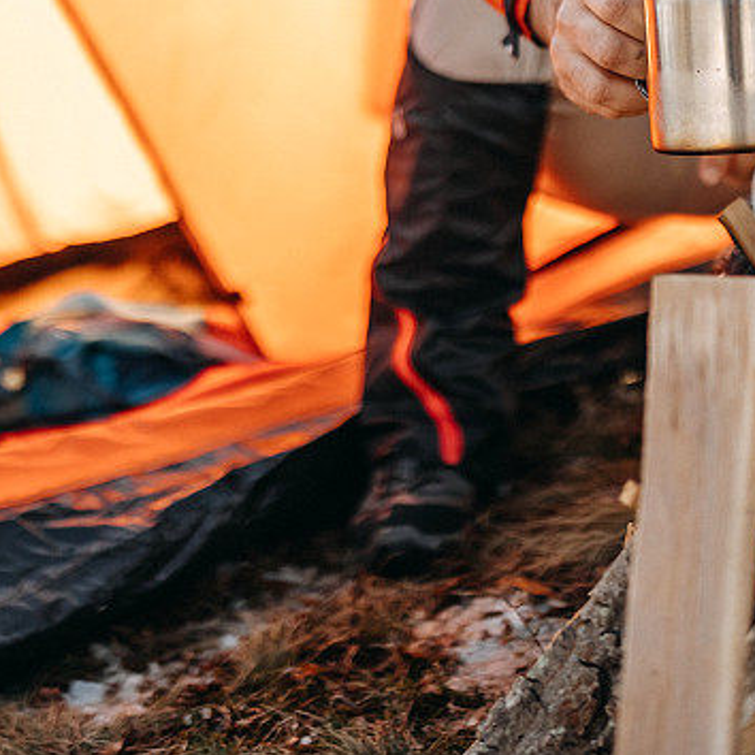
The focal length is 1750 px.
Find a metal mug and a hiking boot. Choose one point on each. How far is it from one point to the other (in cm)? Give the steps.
Metal mug: at (734, 67), depth ~ 83.0 cm
Hiking boot: at (412, 517), depth ~ 137.7 cm
Offset in the image plane ~ 34.4 cm
Depth offset = 137.7 - 83.0 = 54.7 cm
Straight-line distance = sqrt(offset in the image plane**2 + depth offset**2) = sqrt(34.4**2 + 54.7**2) = 64.6 cm
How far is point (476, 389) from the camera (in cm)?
144.6
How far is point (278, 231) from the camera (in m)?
1.800
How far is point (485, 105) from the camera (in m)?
1.390
